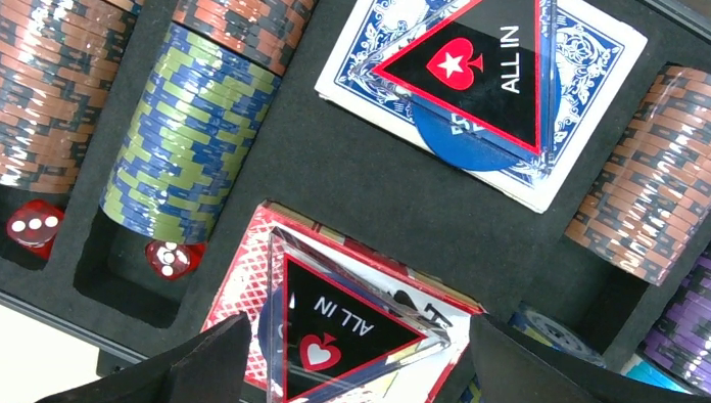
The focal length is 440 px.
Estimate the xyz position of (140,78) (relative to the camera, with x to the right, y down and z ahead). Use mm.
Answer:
(-73, -42, 154)

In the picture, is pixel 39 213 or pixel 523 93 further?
pixel 39 213

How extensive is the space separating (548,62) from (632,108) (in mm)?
44

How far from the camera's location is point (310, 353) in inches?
6.09

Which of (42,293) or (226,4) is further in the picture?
(42,293)

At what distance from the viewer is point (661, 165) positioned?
14.3cm

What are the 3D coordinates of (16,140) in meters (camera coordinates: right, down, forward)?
(-0.109, -0.019, 0.144)

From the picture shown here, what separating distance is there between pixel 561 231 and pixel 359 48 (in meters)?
0.10

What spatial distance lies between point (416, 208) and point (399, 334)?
0.146 ft

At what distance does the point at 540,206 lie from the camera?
153 millimetres

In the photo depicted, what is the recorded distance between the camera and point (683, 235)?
144 mm

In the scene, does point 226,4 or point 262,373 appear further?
point 262,373

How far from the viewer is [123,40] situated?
151mm

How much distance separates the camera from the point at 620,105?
0.15 metres

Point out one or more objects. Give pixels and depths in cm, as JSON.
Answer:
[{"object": "red deck", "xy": [242, 288], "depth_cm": 15.9}]

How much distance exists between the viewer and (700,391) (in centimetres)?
15.6

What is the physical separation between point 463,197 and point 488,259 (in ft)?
0.08

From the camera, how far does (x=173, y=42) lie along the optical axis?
0.14m
